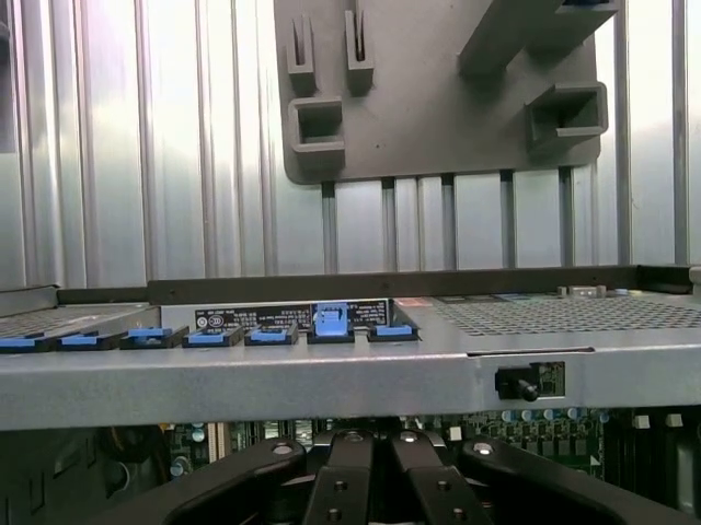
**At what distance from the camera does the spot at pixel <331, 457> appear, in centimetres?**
I'd say 9.7 cm.

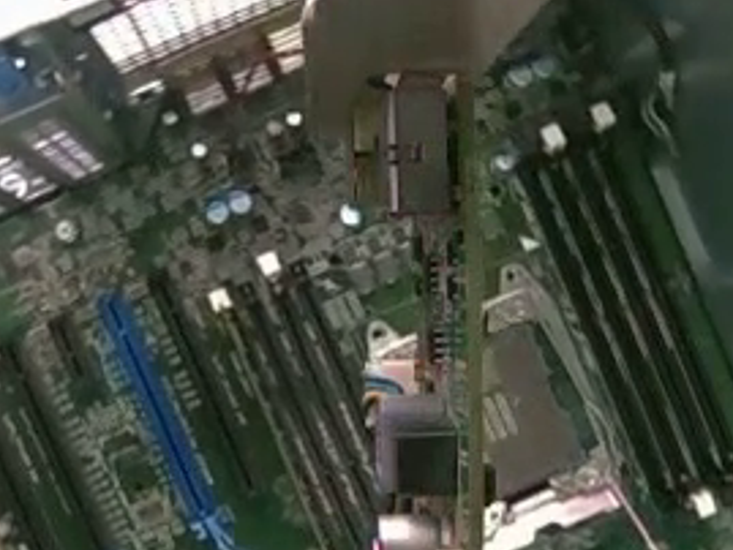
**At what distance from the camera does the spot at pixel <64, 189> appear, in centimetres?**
I'd say 39.9 cm.

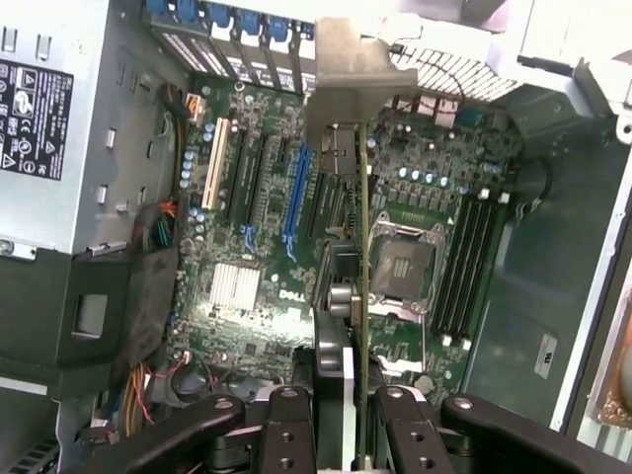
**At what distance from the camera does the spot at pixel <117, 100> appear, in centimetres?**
I'd say 25.6 cm.

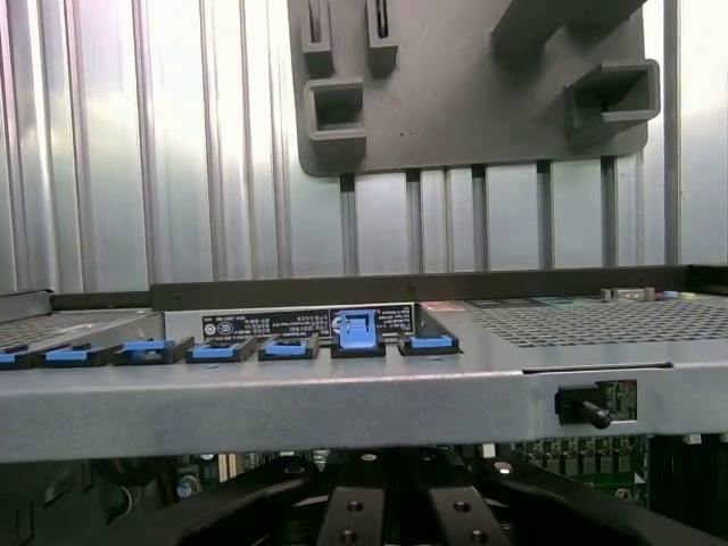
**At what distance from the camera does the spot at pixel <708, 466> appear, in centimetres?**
I'd say 25.6 cm.

